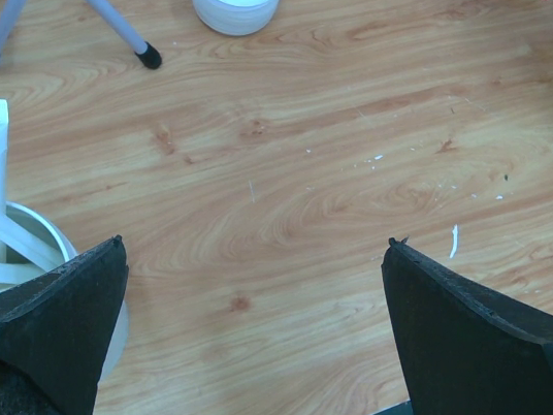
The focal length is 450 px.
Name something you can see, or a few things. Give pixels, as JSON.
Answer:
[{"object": "straw cup", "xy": [115, 343]}]

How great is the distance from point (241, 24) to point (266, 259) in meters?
0.241

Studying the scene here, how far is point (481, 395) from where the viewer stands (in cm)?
8.8

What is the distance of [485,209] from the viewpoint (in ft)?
1.448

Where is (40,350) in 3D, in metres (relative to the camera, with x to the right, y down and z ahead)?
(-0.048, 0.029, 0.088)

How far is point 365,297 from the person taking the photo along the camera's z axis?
395 millimetres

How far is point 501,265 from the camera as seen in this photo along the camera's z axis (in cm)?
42.3

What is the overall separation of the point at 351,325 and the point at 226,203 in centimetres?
15.3

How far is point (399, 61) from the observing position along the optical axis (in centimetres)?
49.3

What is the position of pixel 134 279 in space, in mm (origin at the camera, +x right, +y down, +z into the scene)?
(-120, 61, 374)

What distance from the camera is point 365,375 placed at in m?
0.372

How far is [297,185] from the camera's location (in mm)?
425

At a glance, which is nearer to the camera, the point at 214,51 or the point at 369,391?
the point at 369,391

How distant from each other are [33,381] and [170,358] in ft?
0.943

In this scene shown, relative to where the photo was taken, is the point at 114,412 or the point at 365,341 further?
the point at 365,341

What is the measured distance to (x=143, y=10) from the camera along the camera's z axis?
47.3cm

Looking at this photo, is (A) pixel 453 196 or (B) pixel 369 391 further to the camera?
(A) pixel 453 196

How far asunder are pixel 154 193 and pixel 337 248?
0.571 ft
